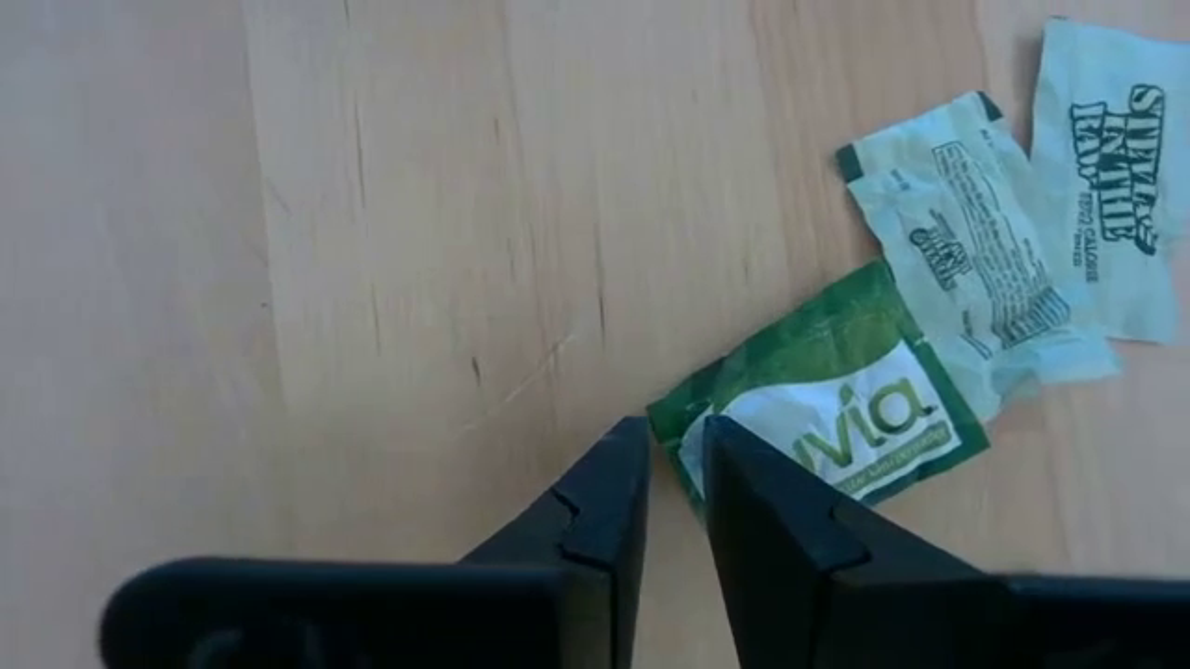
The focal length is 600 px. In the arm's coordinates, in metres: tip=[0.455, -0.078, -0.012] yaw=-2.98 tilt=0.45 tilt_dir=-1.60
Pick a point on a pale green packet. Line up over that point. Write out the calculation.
Pale green packet: at (837, 383)
Going straight down, the gripper lands at: (655, 445)
Error right in the image ≈ 0.031 m
Error up in the image ≈ 0.011 m
Image right, in the arm's axes = (cos(yaw), sin(yaw)) = (cos(-2.98), sin(-2.98)) = (-0.987, -0.161)
Image up, in the arm's axes = (-sin(yaw), cos(yaw)) = (0.161, -0.987)
Move = error right * image right + error up * image up = 0.031 * (-0.987, -0.161) + 0.011 * (0.161, -0.987) = (-0.029, -0.016) m
New position = tip + move = (0.455, -0.078) + (-0.029, -0.016) = (0.426, -0.094) m
Length of the move = sqrt((-0.029)^2 + (-0.016)^2) = 0.033 m
Already lined up (within 0.02 m)? 0.033 >= 0.02, so no
